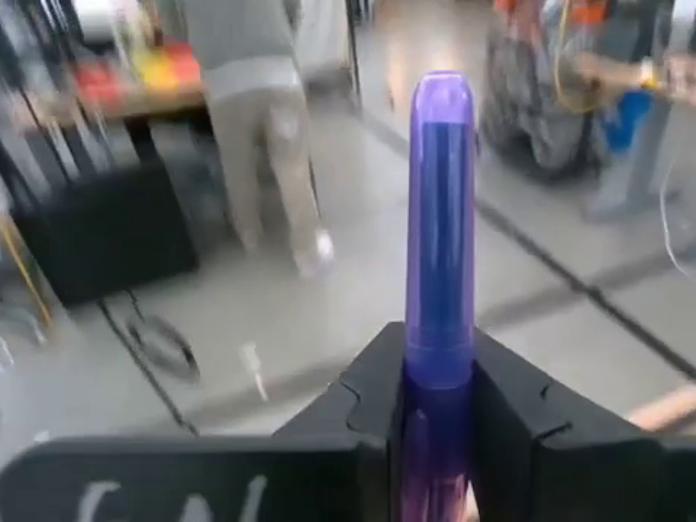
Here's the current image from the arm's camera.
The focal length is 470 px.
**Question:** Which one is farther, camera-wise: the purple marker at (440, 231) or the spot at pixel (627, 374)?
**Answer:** the spot at pixel (627, 374)

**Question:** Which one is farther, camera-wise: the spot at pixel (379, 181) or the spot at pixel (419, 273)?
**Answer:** the spot at pixel (379, 181)

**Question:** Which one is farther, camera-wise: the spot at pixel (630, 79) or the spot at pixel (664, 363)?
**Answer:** the spot at pixel (630, 79)

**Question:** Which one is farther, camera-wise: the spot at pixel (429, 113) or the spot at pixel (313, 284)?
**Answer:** the spot at pixel (313, 284)

